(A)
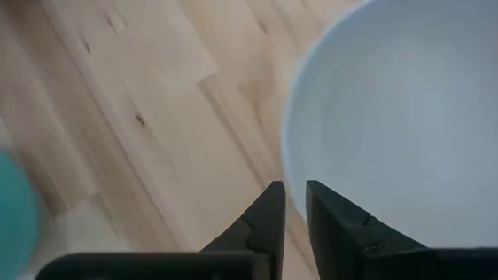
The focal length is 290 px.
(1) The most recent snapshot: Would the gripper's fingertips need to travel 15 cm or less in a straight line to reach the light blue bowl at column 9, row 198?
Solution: no
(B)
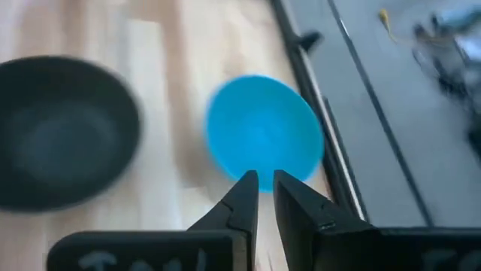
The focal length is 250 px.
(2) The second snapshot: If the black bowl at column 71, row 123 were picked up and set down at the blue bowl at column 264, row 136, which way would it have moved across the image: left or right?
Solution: right
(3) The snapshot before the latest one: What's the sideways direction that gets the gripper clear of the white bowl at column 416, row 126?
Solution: left
